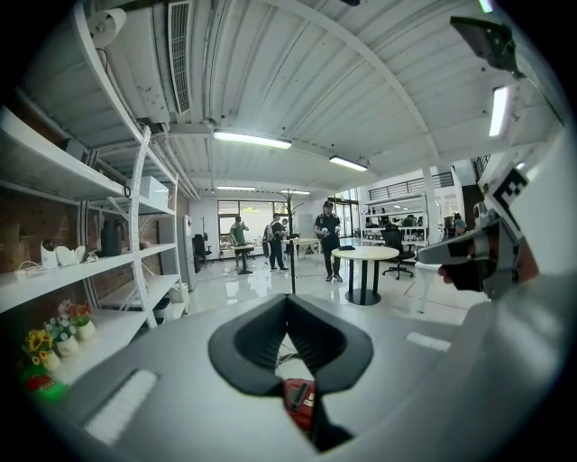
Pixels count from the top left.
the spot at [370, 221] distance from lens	4.11 m
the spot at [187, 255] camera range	2.25 m
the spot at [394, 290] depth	1.82 m
